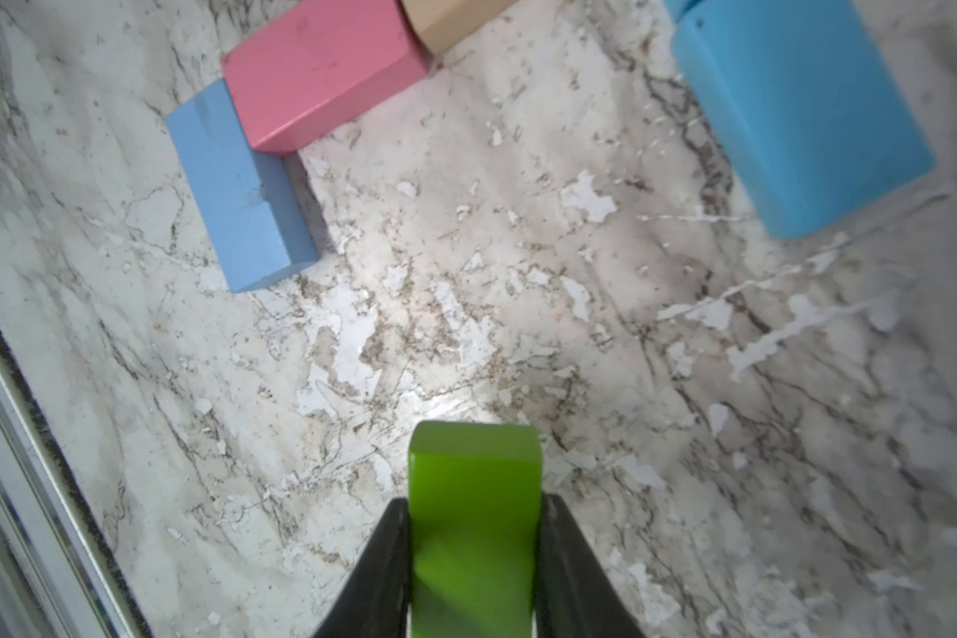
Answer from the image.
Query: How far is the tan block at <449, 4> from the light-blue block at <241, 187>?
Result: roughly 0.084m
Query: Looking at the light-blue block at <241, 187>, how wide is it?
Result: Roughly 0.032m.
Query: Hey, which is nearer the camera, the light-blue block at <241, 187> or the green block at <475, 465>?
Result: The closer one is the green block.
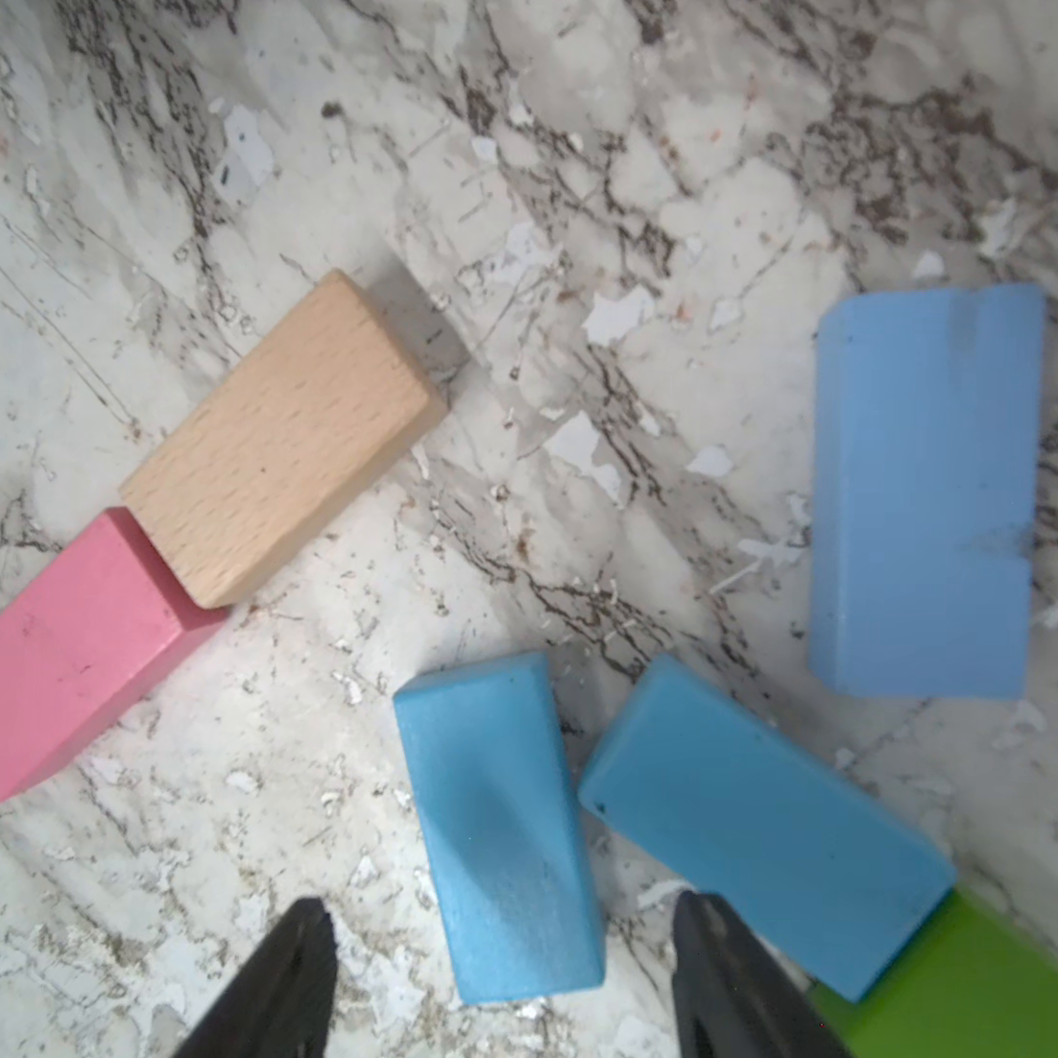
Query: How far is the pink block at <97, 630> from the tan block at <327, 401>?
Result: roughly 0.065m
Query: Looking at the light blue block at <481, 730>, how wide is it?
Result: Roughly 0.030m.
Query: Hey, which is nearer the camera, the pink block at <97, 630> or the green block at <974, 1025>?
Result: The closer one is the green block.
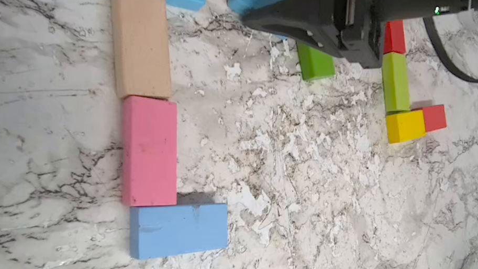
Query: How far is the pink block at <148, 116> from the tan block at <137, 7>?
Result: roughly 0.062m
Query: Looking at the pink block at <148, 116>, how wide is it?
Result: Roughly 0.030m.
Query: Hey, which is nearer the camera, the tan block at <137, 7> or the green block at <396, 64>?
Result: The closer one is the tan block.
